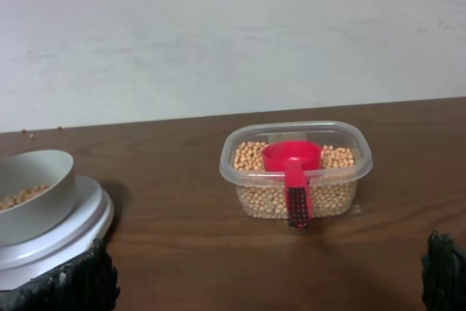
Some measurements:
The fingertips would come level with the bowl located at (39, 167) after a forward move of 9.8 inches.
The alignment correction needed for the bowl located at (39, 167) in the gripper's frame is 10.2 inches to the left and 3.3 inches down.
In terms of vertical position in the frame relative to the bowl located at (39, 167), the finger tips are further down.
